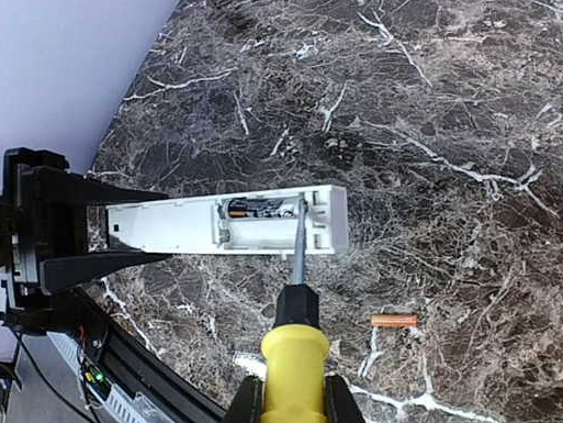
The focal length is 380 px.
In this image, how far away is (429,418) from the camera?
28.6 centimetres

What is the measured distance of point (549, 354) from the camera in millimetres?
252

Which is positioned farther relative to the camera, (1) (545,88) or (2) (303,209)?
(1) (545,88)

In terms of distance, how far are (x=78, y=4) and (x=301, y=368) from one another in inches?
30.80

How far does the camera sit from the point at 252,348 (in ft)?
1.29

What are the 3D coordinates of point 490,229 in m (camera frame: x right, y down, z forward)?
(0.193, 0.017, 0.311)

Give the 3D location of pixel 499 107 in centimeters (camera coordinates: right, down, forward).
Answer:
(22.7, -10.8, 33.6)

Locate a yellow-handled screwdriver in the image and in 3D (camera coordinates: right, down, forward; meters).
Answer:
(294, 365), at (0.003, 0.038, 0.088)

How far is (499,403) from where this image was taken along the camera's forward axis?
0.26m

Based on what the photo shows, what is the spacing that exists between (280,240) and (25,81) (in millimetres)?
656

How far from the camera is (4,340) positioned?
2.063 feet

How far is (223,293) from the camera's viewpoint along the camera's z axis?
1.422ft

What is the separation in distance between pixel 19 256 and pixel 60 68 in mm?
582

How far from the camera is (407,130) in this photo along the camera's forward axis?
0.38 m

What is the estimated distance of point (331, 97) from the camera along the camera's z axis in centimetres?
44.2

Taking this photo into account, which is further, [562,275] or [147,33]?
[147,33]

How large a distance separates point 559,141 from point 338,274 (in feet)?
0.86
